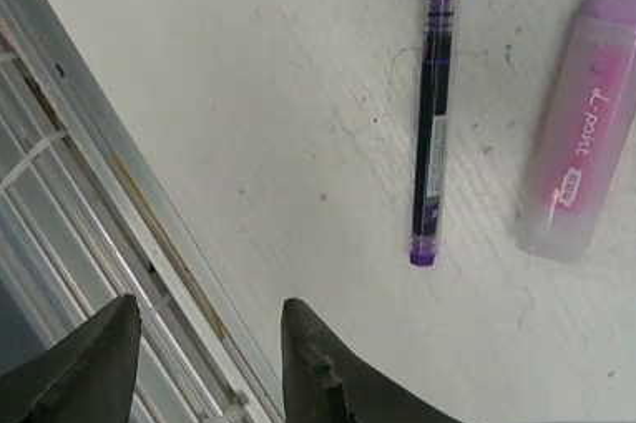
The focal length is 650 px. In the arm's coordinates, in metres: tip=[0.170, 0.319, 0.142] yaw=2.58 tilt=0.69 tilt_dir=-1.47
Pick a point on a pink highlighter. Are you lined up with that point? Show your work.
Pink highlighter: pixel (618, 35)
Spot straight below the gripper: (368, 182)
Error right in the picture: about 0.076 m
Error up in the picture: about 0.060 m
Picture right, in the arm's axes = (cos(yaw), sin(yaw)) = (cos(2.58), sin(2.58)) = (-0.846, 0.533)
Picture up, in the arm's axes = (-sin(yaw), cos(yaw)) = (-0.533, -0.846)
Move = error right * picture right + error up * picture up = 0.076 * (-0.846, 0.533) + 0.060 * (-0.533, -0.846) = (-0.096, -0.010) m
Goal = tip + move = (0.170, 0.319) + (-0.096, -0.010) = (0.074, 0.309) m
Distance to move = sqrt((-0.096)^2 + (-0.010)^2) = 0.097 m
Lined up (within 0.02 m)? 0.097 >= 0.02, so no
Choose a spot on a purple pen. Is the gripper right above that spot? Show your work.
Purple pen: pixel (429, 181)
Spot straight below the gripper: (368, 182)
Error right in the picture: about 0.025 m
Error up in the picture: about 0.006 m
Picture right, in the arm's axes = (cos(yaw), sin(yaw)) = (cos(2.58), sin(2.58)) = (-0.846, 0.533)
Picture up, in the arm's axes = (-sin(yaw), cos(yaw)) = (-0.533, -0.846)
Move = error right * picture right + error up * picture up = 0.025 * (-0.846, 0.533) + 0.006 * (-0.533, -0.846) = (-0.024, 0.008) m
Goal = tip + move = (0.170, 0.319) + (-0.024, 0.008) = (0.146, 0.327) m
Distance to move = sqrt((-0.024)^2 + 0.008^2) = 0.025 m
Lined up (within 0.02 m)? 0.025 >= 0.02, so no
